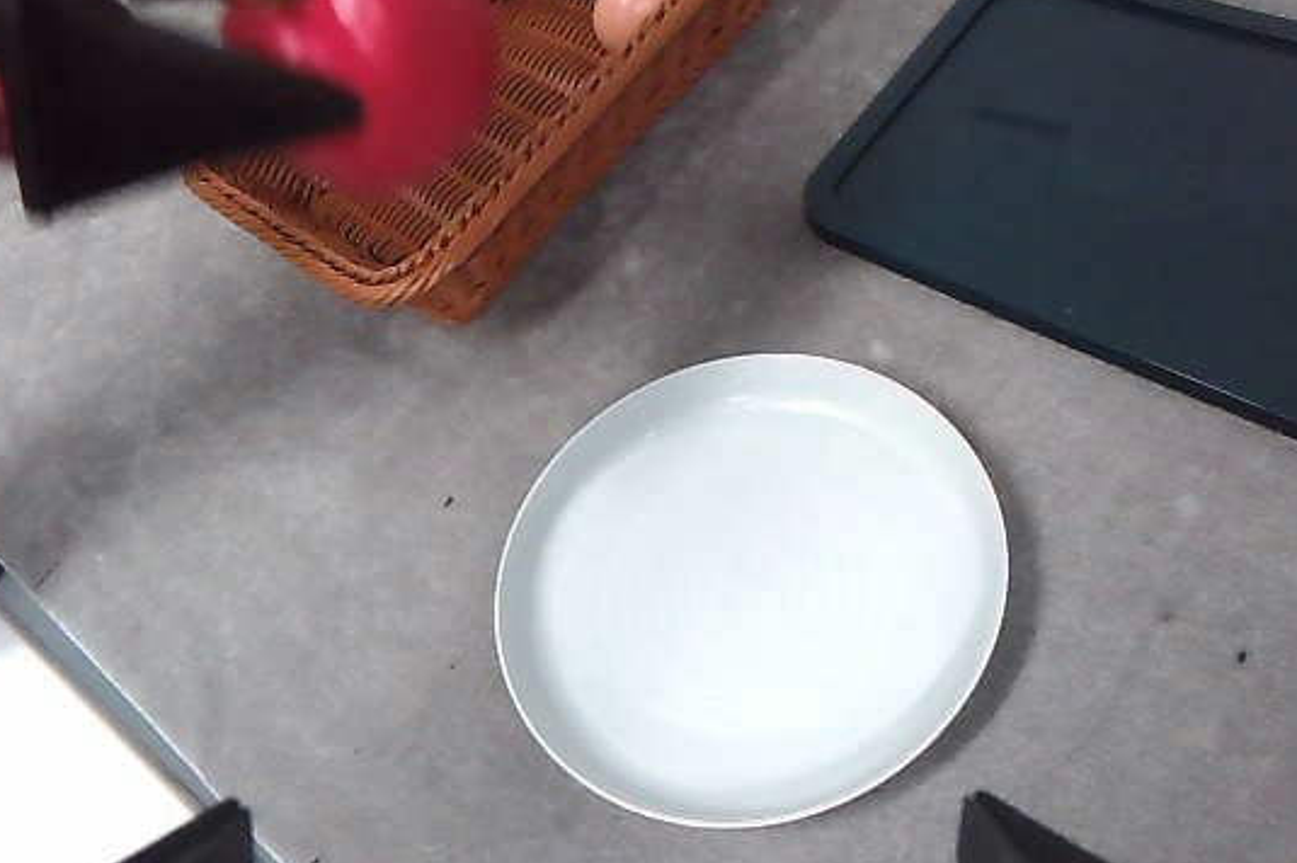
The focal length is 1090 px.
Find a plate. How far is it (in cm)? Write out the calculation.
Position in the image: (755, 585)
Endpoints: (495, 591), (1007, 591)
Apparent size = 1007 - 495 = 512 px
True size ≈ 18.5 cm
Depth = focal length × true size / apparent size = 1090 × 18.5 / 512 = 39.4 cm
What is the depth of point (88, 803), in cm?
46.3
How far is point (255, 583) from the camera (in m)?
0.488
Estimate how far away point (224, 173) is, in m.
0.546
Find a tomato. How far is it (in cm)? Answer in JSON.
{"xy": [372, 64], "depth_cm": 29.1}
